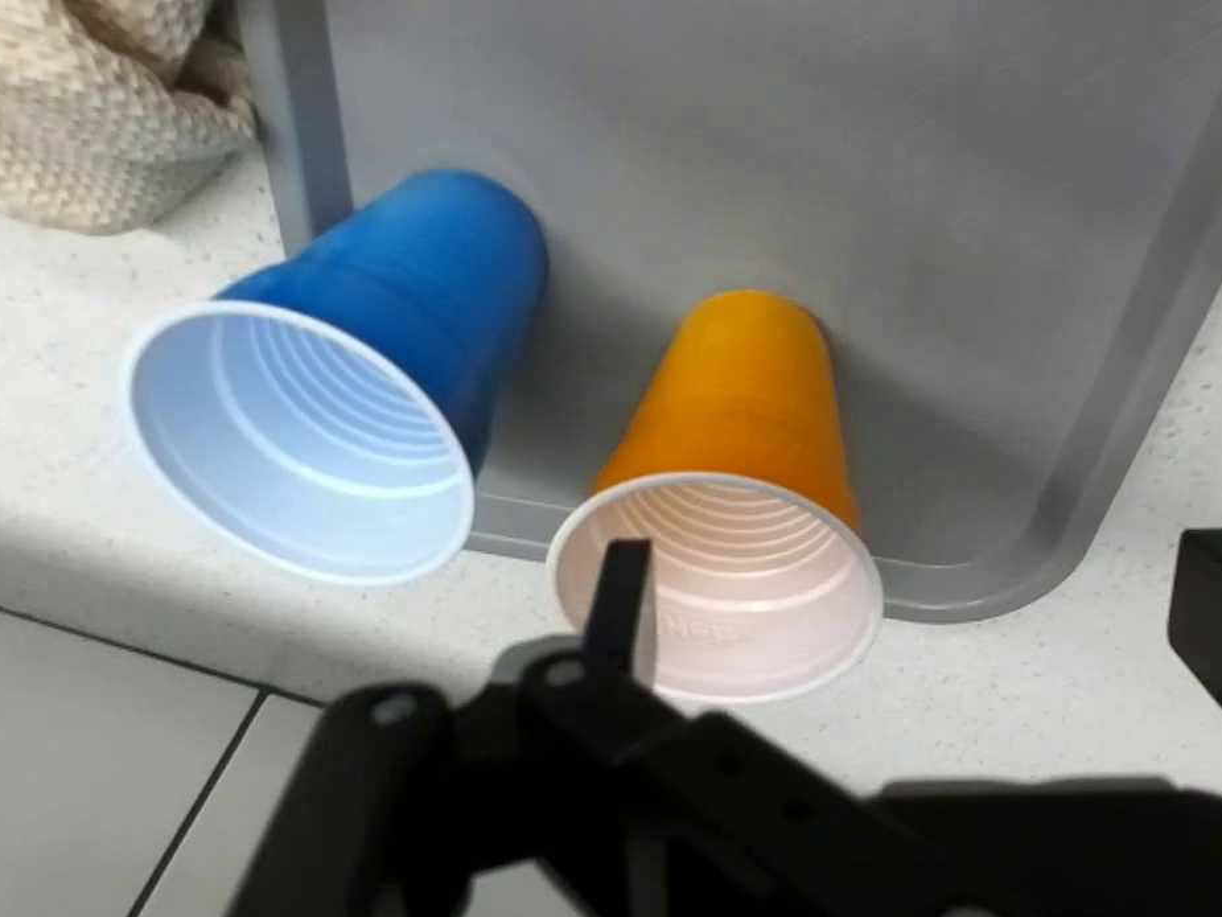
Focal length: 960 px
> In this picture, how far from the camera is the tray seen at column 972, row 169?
0.301 m.
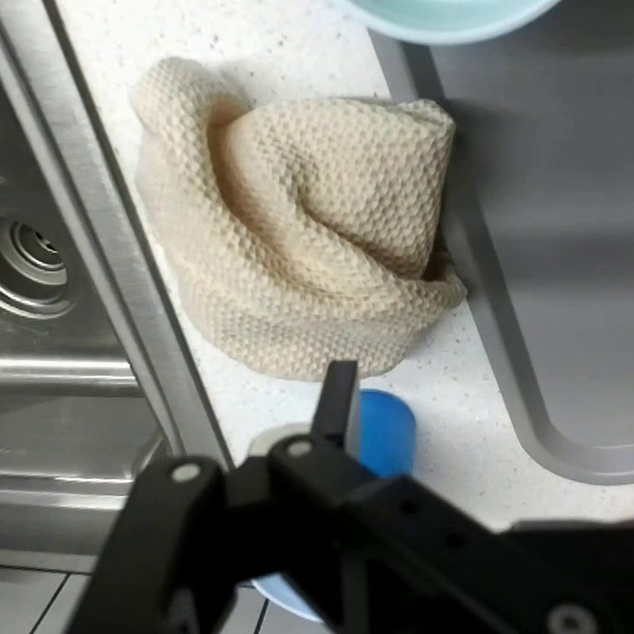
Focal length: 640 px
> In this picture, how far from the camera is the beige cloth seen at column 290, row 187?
0.277 m.
